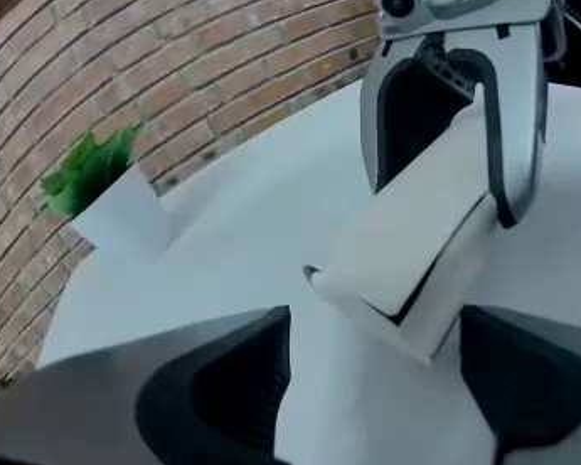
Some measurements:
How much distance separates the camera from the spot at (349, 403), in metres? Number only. 0.109
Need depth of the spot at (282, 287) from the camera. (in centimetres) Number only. 18.4
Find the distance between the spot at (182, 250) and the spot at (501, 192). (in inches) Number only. 12.2
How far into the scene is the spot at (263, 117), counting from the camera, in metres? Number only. 0.611
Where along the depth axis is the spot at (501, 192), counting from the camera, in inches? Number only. 3.6
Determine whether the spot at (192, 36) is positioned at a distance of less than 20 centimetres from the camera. Nope.
